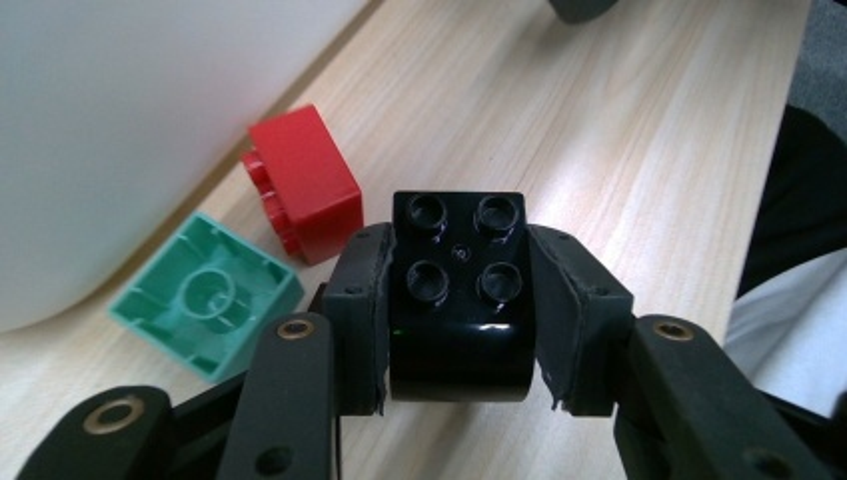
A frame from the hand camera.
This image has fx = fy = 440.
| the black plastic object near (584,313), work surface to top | 5 cm |
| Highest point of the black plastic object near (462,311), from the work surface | 4 cm |
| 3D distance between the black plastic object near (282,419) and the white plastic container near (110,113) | 8 cm |
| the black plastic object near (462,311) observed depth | 10 cm |
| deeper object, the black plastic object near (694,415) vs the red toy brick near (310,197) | the red toy brick |
